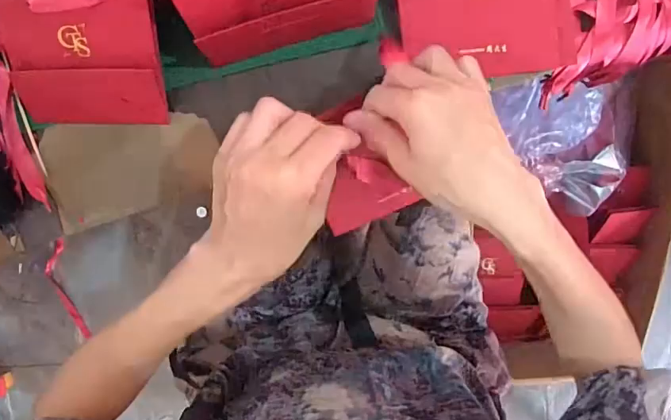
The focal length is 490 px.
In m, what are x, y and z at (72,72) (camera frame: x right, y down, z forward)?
(-0.220, -0.109, 0.354)

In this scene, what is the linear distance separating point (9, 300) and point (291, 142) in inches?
39.51

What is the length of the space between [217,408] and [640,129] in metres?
0.902

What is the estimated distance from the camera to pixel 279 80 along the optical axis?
40.7 centimetres

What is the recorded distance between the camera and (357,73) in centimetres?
43.1

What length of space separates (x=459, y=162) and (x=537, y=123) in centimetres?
49.1

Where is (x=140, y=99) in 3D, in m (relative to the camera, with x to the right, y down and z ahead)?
(-0.162, -0.089, 0.377)

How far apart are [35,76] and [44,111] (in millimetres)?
38

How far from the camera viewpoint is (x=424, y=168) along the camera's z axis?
11.68 inches

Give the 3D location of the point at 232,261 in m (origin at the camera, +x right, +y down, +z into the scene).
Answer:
(-0.064, 0.033, 0.302)

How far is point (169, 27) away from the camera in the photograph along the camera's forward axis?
0.365 meters

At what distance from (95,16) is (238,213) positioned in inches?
7.70

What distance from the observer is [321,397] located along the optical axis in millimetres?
333

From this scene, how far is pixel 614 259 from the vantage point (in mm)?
823

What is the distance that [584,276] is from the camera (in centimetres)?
31.4

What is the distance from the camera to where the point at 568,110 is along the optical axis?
678 millimetres

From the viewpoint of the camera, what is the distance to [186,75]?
39.2 centimetres

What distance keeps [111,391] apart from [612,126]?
2.608 feet
